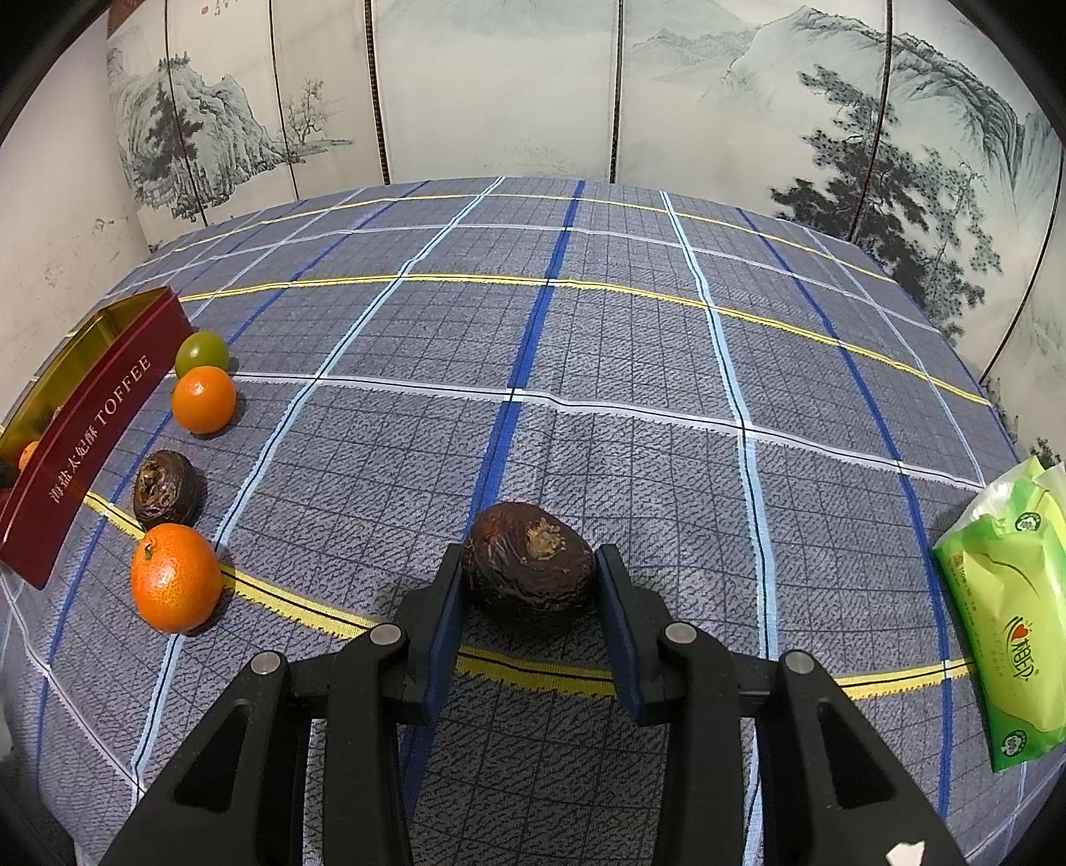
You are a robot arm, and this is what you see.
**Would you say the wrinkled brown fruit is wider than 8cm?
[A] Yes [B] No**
B

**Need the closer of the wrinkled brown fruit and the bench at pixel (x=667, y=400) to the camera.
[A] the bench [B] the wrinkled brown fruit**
B

